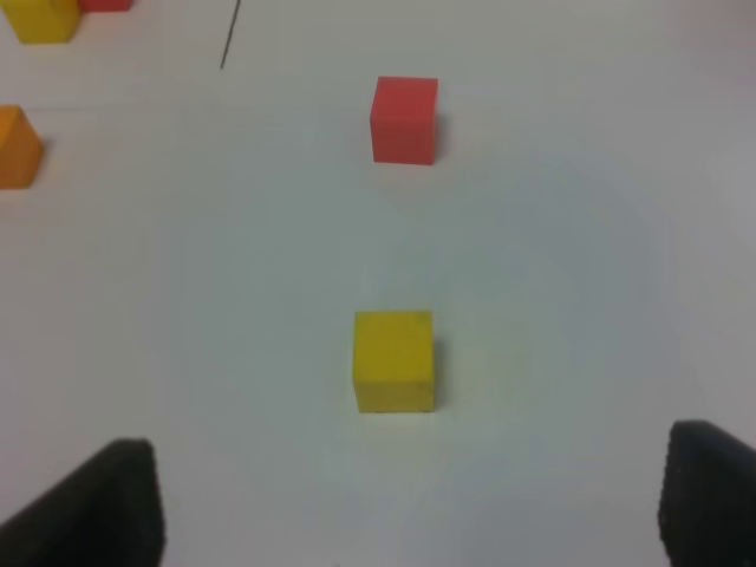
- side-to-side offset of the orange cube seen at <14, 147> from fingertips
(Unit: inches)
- left by 9.0 in
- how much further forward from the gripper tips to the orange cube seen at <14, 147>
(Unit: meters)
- approximately 0.378 m
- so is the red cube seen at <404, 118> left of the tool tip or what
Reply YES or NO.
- NO
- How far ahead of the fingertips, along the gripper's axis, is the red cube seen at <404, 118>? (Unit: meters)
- approximately 0.362 m
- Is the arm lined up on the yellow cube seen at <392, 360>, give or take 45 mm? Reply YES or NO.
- NO
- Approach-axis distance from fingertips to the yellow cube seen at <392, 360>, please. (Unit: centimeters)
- approximately 21.1 cm
